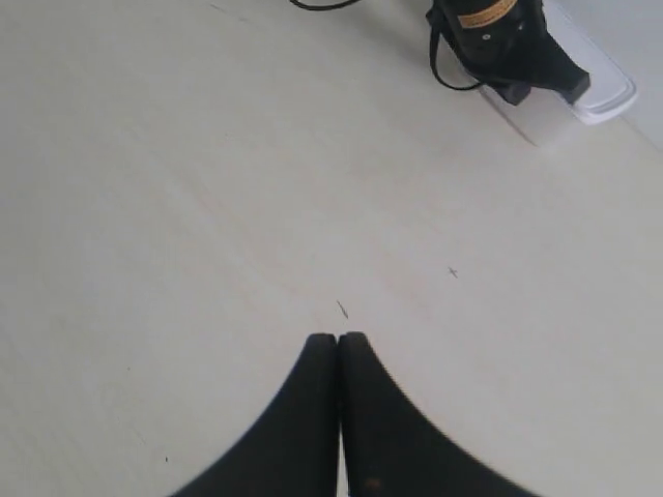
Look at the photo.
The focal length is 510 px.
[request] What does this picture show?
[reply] A dark, pointed gripper reaches in from the bottom over a pale, mostly bare surface with a few dark marks, while a black object with a cable and a whitish plastic-looking container sit near the top right.
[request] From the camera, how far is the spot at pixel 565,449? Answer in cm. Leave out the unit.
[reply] 36.1
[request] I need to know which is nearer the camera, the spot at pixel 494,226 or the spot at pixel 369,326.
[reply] spot at pixel 369,326
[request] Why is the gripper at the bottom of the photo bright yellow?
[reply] It isn't yellow; the gripper at the bottom is dark, nearly black.
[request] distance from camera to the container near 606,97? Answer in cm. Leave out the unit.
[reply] 51.9
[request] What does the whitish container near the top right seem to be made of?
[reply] It seems to be made of plastic.
